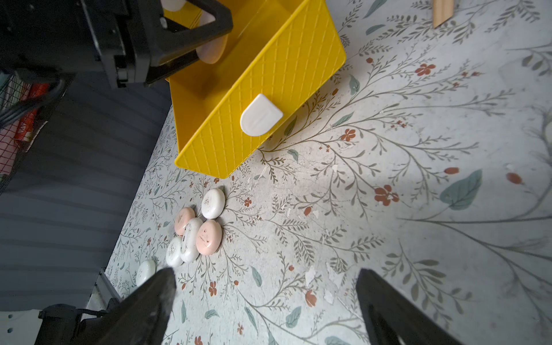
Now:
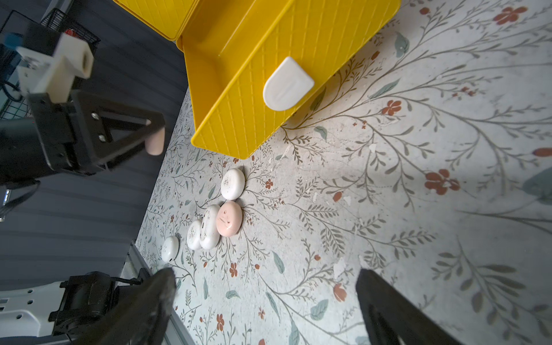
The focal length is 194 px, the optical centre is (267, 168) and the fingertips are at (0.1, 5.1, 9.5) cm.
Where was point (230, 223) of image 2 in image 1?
[209, 242]
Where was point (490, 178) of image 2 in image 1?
[418, 191]
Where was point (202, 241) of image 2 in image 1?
[183, 254]
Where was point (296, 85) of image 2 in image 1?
[268, 115]
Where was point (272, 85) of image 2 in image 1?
[247, 115]
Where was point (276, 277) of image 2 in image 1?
[254, 291]
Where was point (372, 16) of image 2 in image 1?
[325, 65]
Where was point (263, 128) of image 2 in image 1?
[241, 150]
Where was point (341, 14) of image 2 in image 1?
[301, 63]
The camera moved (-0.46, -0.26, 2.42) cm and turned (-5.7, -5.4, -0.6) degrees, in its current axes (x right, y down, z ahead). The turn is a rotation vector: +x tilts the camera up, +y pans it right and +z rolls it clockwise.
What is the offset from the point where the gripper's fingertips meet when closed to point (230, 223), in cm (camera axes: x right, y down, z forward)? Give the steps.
Match in image 1: (209, 242)
Lens distortion: small
With the camera's turn undone = (209, 242) rotated by (5.7, 5.4, 0.6) degrees = (229, 219)
Disparity in y = 219 - 223 = -4 px, too small to triangulate
Estimated depth ≈ 28.2 cm
Right of the camera ≈ -5.4 cm
Down from the camera ≈ 7.4 cm
Offset = (right, down, depth) - fingertips = (-5.4, 7.4, 28.2) - (0.1, 5.1, 9.5) = (-5.5, 2.3, 18.7) cm
Is that point where the fingertips would close? no
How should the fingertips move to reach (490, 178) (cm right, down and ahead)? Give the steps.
Match in image 1: (418, 191)
Lens distortion: small
With the camera's turn undone = (418, 191) rotated by (5.7, 5.4, 0.6) degrees = (448, 174)
Disparity in x = 448 - 490 = -42 px
Pixels from centre = 448 - 267 = 181 px
Depth = (focal length × move right - pixels from centre × move ahead) / disparity = (194 × (-0.46) - 181 × 2.42) / (-42) = (-89.24 - 438.02) / (-42) = -527.26 / (-42) = 12.6 cm
Right of the camera = (x - centre x) × depth / focal length = (490 - 267) × 12.6 / 194 = 14.5 cm
Down from the camera = (y - centre y) × depth / focal length = (178 - 168) × 12.6 / 194 = 0.6 cm
Offset = (right, down, depth) - fingertips = (14.5, 0.6, 12.6) - (0.1, 5.1, 9.5) = (14.4, -4.5, 3.1) cm
Is that point where the fingertips would close? no
